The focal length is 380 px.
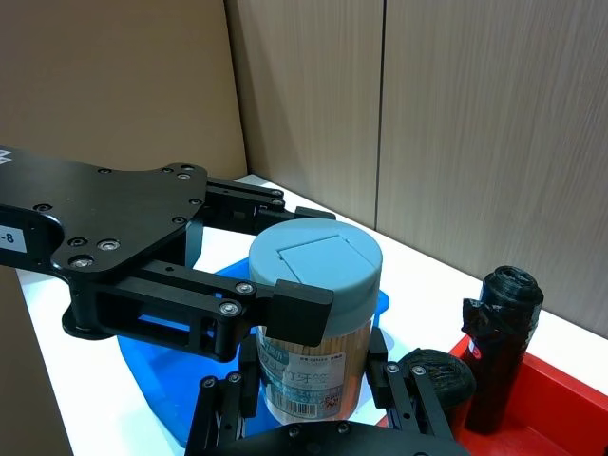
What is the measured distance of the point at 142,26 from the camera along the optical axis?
0.654 metres

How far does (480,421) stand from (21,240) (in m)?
0.365

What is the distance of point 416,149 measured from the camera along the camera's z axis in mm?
535

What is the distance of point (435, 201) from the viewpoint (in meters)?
0.541

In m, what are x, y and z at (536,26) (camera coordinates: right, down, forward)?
(0.235, -0.203, 0.372)

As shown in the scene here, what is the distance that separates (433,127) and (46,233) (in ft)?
1.577

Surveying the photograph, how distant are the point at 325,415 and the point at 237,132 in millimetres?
786

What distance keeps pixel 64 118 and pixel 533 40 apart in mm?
687

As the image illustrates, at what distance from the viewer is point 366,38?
1.737 feet

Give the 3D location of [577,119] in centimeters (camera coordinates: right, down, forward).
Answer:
(27.7, -11.0, 37.3)

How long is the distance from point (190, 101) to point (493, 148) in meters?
0.577

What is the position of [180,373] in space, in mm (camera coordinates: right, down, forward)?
(-134, 161, 412)

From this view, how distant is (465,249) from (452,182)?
99mm

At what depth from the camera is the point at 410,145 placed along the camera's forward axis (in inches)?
21.25

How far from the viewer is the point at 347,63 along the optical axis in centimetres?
57.1

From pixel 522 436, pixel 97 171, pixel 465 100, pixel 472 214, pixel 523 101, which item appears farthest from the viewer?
pixel 472 214

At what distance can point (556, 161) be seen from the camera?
402 millimetres

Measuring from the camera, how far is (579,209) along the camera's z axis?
402 millimetres

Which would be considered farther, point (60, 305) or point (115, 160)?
point (115, 160)

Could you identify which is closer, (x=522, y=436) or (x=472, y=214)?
(x=522, y=436)

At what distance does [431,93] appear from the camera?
1.589 ft

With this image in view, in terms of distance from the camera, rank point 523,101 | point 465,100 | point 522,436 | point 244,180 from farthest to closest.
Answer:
point 244,180 > point 465,100 > point 523,101 > point 522,436
